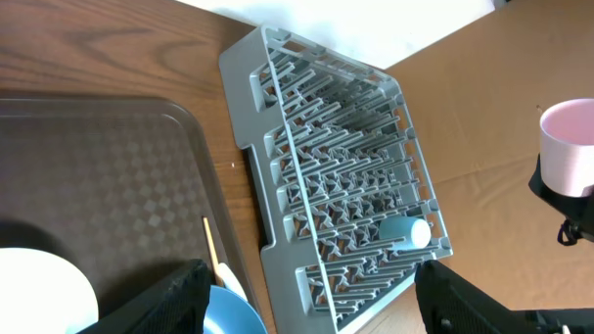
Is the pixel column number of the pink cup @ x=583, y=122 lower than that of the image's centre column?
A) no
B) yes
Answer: A
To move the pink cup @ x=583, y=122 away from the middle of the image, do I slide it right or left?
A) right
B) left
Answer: A
